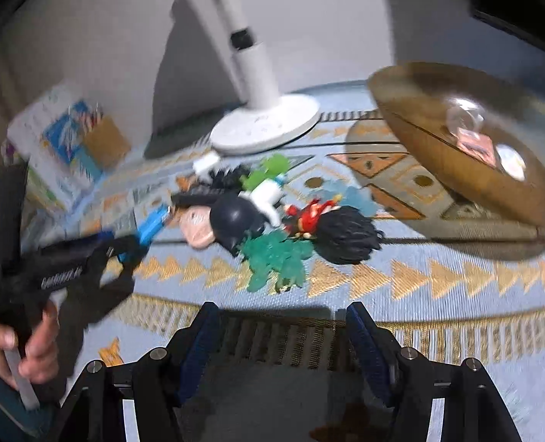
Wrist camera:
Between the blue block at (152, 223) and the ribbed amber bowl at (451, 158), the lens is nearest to the ribbed amber bowl.
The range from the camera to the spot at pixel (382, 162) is 8 inches.
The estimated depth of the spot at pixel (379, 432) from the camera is 3 inches.
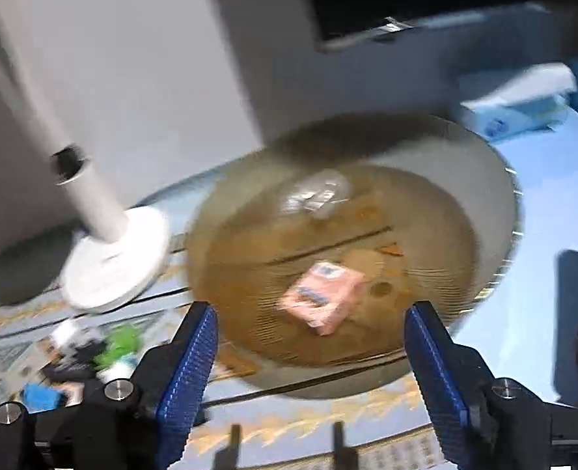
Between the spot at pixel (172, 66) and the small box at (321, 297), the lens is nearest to the small box at (321, 297).
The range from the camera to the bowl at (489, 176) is 12 inches.
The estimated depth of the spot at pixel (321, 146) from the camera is 16 inches.
